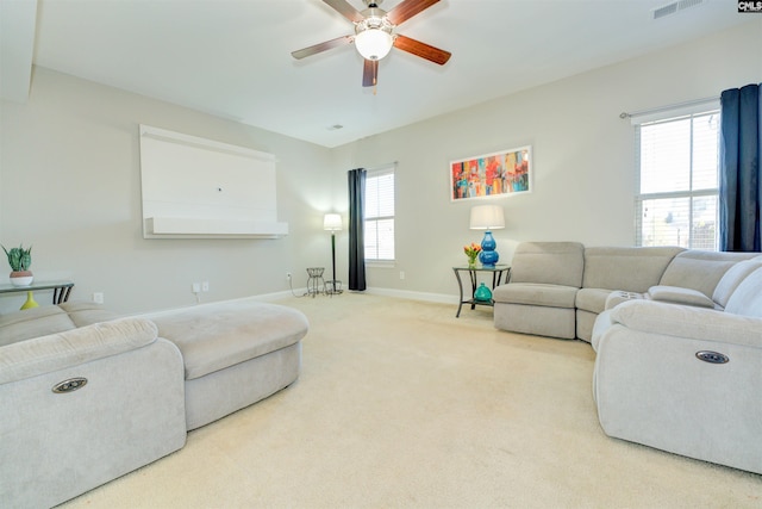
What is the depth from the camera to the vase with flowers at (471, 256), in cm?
396.7
